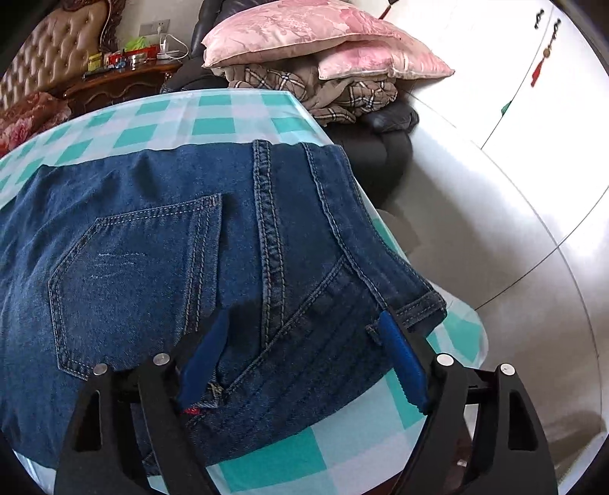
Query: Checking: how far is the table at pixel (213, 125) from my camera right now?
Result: 26.5 centimetres.
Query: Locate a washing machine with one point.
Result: I can't see the washing machine here.
